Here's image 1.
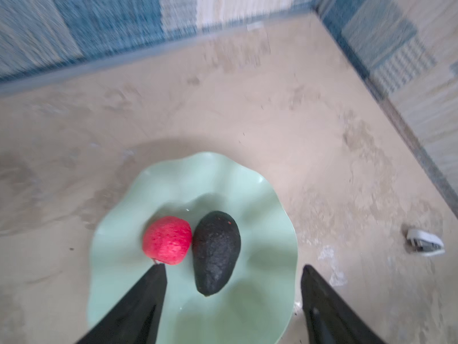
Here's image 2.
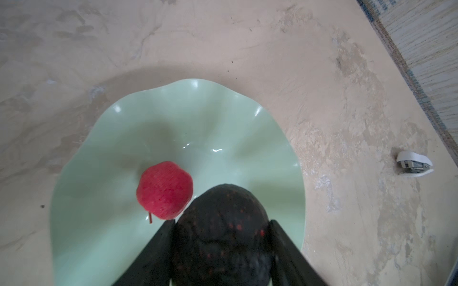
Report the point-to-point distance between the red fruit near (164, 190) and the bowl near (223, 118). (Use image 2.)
Approximately 10 cm.
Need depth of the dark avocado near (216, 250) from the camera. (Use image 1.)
Looks like 23 cm.
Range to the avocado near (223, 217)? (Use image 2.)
8 cm, roughly.
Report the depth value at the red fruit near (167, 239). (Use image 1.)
Roughly 22 cm.
